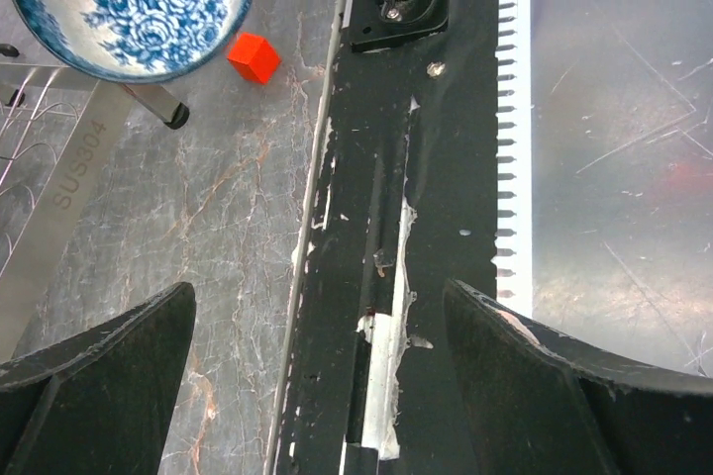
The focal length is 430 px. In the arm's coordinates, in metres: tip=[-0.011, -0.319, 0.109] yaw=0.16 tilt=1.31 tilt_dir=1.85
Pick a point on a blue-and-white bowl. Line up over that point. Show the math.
Blue-and-white bowl: at (136, 42)
Going straight down, the gripper lands at: (386, 336)
Gap right in the image ≈ -0.111 m
Gap up in the image ≈ 0.159 m
Image right, in the arm's axes = (cos(yaw), sin(yaw)) = (cos(0.16), sin(0.16)) = (0.987, 0.159)
Image up, in the arm's axes = (-sin(yaw), cos(yaw)) = (-0.159, 0.987)
Move = gap right × image right + gap up × image up = -0.111 × (0.987, 0.159) + 0.159 × (-0.159, 0.987) = (-0.135, 0.139) m
New position = tip + move = (-0.011, -0.319) + (-0.135, 0.139) = (-0.146, -0.180) m
Length of the move = √((-0.135)² + 0.139²) = 0.194 m
Lined up before moving (within 0.02 m)? 0.194 ≥ 0.02, so no
